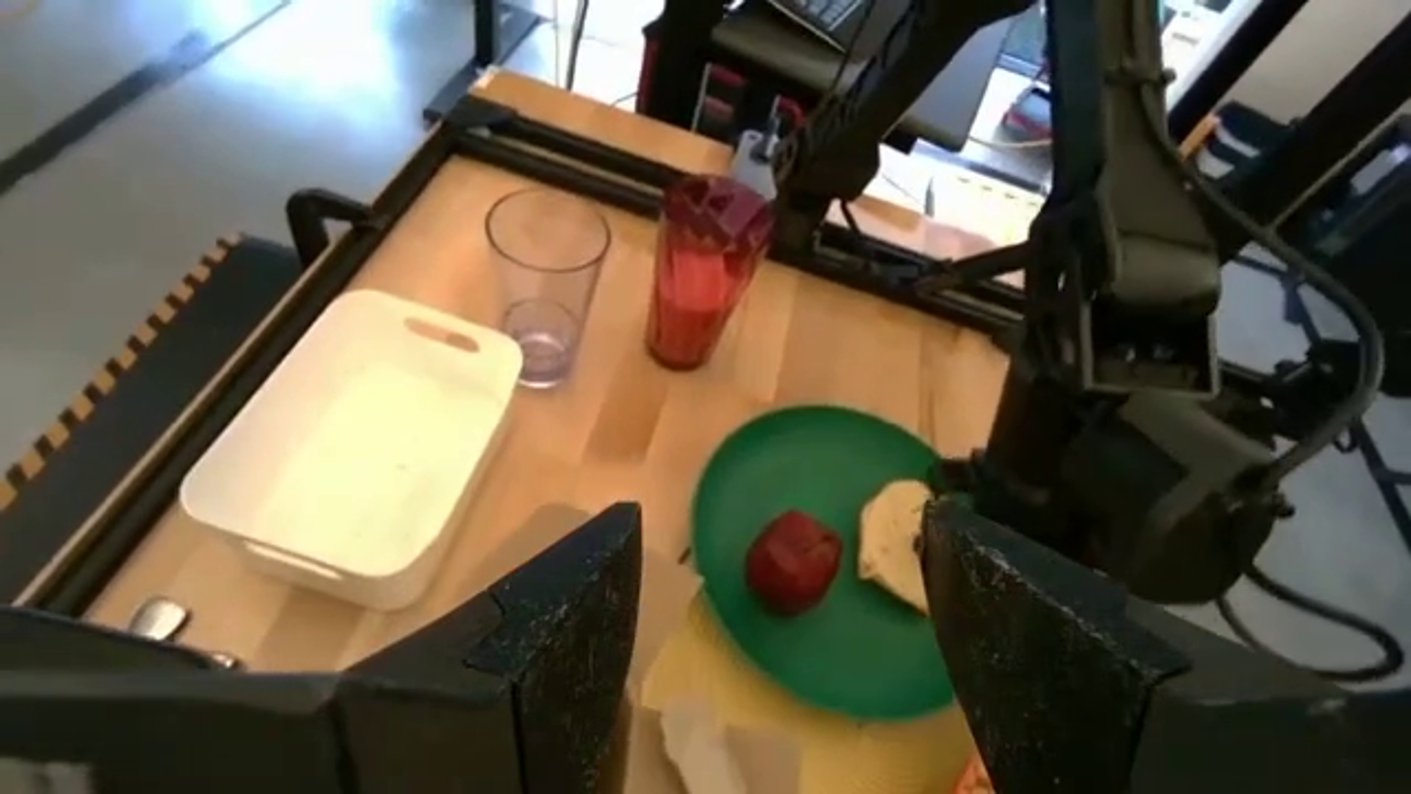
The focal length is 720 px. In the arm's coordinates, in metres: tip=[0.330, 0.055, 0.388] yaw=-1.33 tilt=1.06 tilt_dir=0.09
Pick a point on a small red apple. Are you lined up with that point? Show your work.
Small red apple: at (796, 550)
Spot straight below the gripper: below the picture
Error right in the picture ≈ 0.124 m
Error up in the picture ≈ 0.170 m
Picture right, in the arm's axes = (cos(yaw), sin(yaw)) = (cos(-1.33), sin(-1.33)) = (0.238, -0.971)
Picture up, in the arm's axes = (-sin(yaw), cos(yaw)) = (0.971, 0.238)
Move = error right * picture right + error up * picture up = 0.124 * (0.238, -0.971) + 0.170 * (0.971, 0.238) = (0.195, -0.080) m
Goal = tip + move = (0.330, 0.055) + (0.195, -0.080) = (0.525, -0.025) m
Distance to move = sqrt(0.195^2 + (-0.080)^2) = 0.211 m
Lined up (within 0.02 m)? 0.211 >= 0.02, so no
